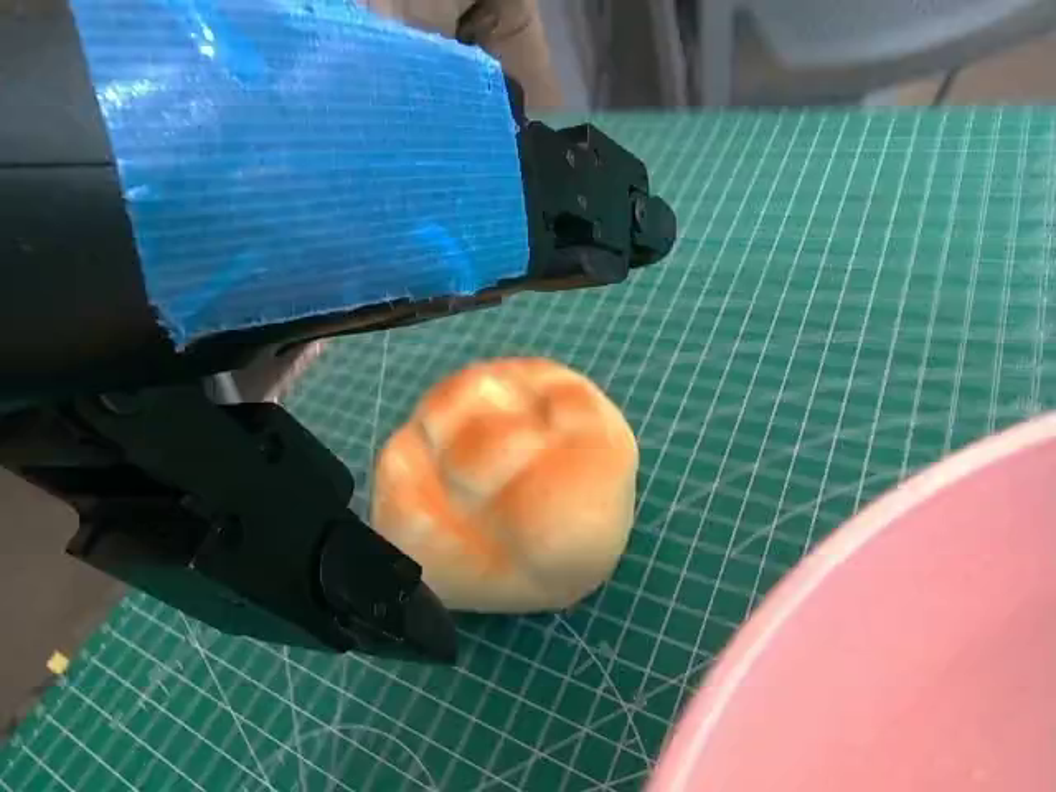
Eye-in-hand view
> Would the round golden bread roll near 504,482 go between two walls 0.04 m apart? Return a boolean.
false
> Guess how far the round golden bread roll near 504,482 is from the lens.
Somewhere near 0.17 m.
